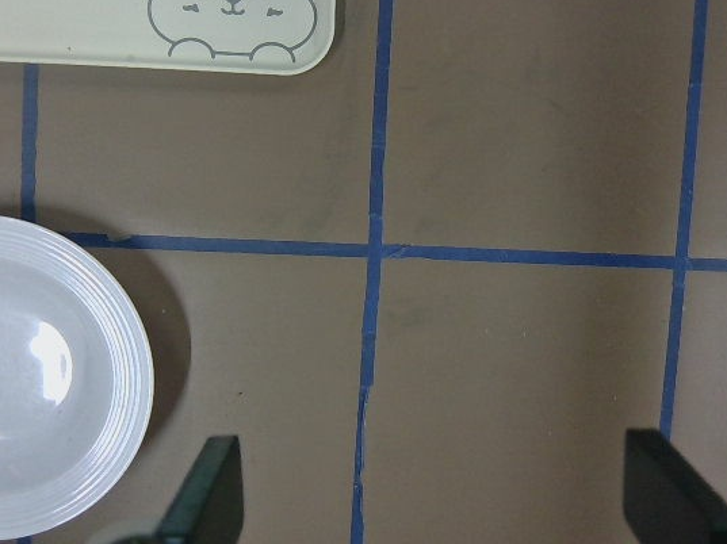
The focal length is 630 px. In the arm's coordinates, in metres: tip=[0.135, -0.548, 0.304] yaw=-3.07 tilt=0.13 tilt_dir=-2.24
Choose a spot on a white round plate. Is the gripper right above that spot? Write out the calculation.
White round plate: pixel (49, 367)
Spot straight below the gripper: (363, 291)
Gap right in the image ≈ -0.223 m
Gap up in the image ≈ -0.047 m
Image right, in the arm's axes = (cos(yaw), sin(yaw)) = (cos(-3.07), sin(-3.07)) = (-0.997, -0.072)
Image up, in the arm's axes = (-sin(yaw), cos(yaw)) = (0.072, -0.997)
Move = gap right · image right + gap up · image up = -0.223 · (-0.997, -0.072) + (-0.047) · (0.072, -0.997) = (0.219, 0.063) m
Target = tip + move = (0.135, -0.548) + (0.219, 0.063) = (0.354, -0.485) m
Length of the move = √(0.219² + 0.063²) = 0.228 m
Lined up (within 0.02 m)? 0.228 ≥ 0.02, so no
